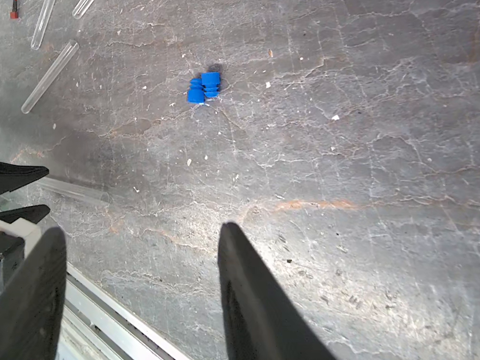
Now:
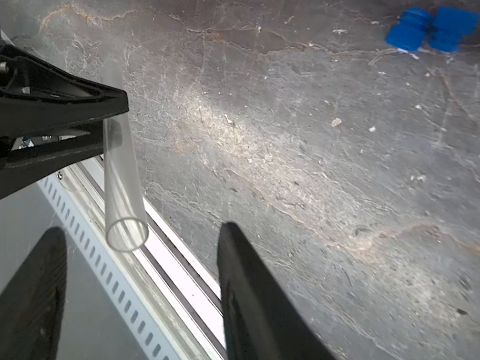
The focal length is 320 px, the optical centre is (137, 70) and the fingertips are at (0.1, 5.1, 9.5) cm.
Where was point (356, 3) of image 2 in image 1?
[174, 85]
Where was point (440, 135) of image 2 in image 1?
[234, 145]
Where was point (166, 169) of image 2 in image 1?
[110, 253]
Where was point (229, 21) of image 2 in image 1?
[119, 121]
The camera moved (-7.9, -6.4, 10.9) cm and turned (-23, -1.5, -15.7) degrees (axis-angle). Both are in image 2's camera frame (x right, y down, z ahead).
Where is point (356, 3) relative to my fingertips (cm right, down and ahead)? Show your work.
Match in image 1: (174, 85)
Lens distortion: small
With the camera's turn undone = (174, 85) rotated by (23, 1.5, 15.7) degrees = (198, -35)
Shift in x = 198 - 356 = -158 px
Pixels from centre = 198 - 137 = 61 px
Depth = (focal length * move right - pixels from centre * move ahead) / shift = (320 * (-7.9) - 61 * 10.9) / (-158) = (-2528 - 664.9) / (-158) = -3192.9 / (-158) = 20.2 cm
Right of the camera: about 13.8 cm
Down from the camera: about -3.9 cm
Offset = (right, down, depth) - fingertips = (13.8, -3.9, 20.2) - (0.1, 5.1, 9.5) = (13.7, -9.0, 10.7) cm
Would the fingertips close on that exact spot? no
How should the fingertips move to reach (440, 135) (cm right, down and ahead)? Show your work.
Match in image 1: (234, 145)
Lens distortion: small
With the camera's turn undone = (234, 145) rotated by (23, 1.5, 15.7) degrees = (234, 41)
Shift in x = 234 - 440 = -206 px
Pixels from centre = 234 - 137 = 97 px
Depth = (focal length * move right - pixels from centre * move ahead) / shift = (320 * (-7.9) - 97 * 10.9) / (-206) = (-2528 - 1057.3) / (-206) = -3585.3 / (-206) = 17.4 cm
Right of the camera: about 16.5 cm
Down from the camera: about 3.3 cm
Offset = (right, down, depth) - fingertips = (16.5, 3.3, 17.4) - (0.1, 5.1, 9.5) = (16.4, -1.8, 7.9) cm
Would the fingertips close on that exact spot? no
